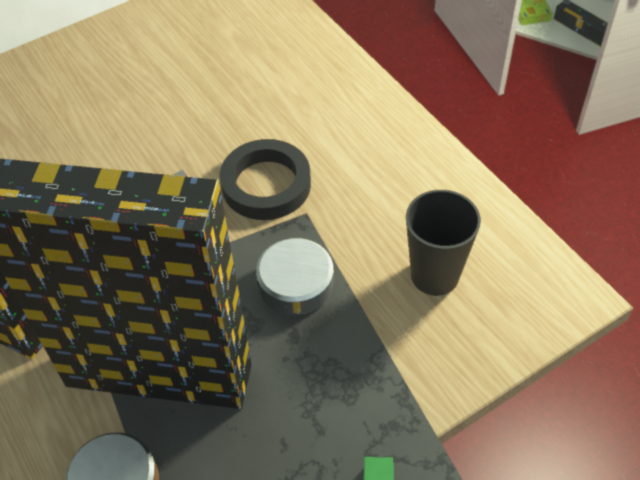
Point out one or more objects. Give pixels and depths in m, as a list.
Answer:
- cup [441, 228]: 0.982 m
- box [126, 280]: 0.741 m

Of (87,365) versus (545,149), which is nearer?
(87,365)

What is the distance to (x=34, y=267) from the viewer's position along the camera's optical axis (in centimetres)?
74.6

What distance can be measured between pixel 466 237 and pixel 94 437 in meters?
0.44

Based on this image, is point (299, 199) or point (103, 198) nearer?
point (103, 198)

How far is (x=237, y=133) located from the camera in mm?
1145

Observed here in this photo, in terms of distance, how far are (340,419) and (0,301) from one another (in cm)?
35.7

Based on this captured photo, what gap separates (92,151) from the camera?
3.716 feet

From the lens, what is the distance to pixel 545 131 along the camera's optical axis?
2.14m

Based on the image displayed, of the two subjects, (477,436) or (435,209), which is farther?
(477,436)

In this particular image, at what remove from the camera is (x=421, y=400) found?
91.4 centimetres

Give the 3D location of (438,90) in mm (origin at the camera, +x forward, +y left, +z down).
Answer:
(2230, -298, -376)

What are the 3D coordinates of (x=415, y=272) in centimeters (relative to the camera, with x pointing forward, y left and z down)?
(96.9, -10.5, 3.6)

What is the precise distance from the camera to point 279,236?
1.04 m

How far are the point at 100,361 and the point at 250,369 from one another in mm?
158

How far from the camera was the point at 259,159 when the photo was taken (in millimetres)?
1109

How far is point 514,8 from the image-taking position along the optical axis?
2.00 meters

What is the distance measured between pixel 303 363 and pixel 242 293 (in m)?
0.11
